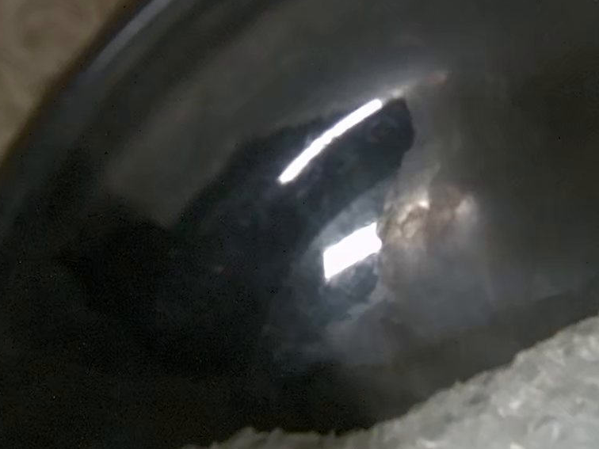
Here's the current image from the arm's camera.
If you stretched a string from the spot at (436, 43) straight to the spot at (39, 47), how long would it be?
A. 12 centimeters
B. 5 centimeters
B
Estimate how far the spot at (9, 113) lies from the spot at (0, 25) in the physical scene. (in cm)
1 centimeter
please estimate depth for the spot at (9, 113)
A. 43 centimeters
B. 23 centimeters
C. 13 centimeters
D. 7 centimeters
D
how far away is the spot at (39, 47) from the camera in this shot
A. 12 centimeters
B. 7 centimeters
B
For this image, determine the depth of the spot at (439, 5).
A. 2 centimeters
B. 4 centimeters
C. 8 centimeters
D. 15 centimeters
C
quick q: the spot at (0, 25) under 3 centimeters from the cam?
A. No
B. Yes
A
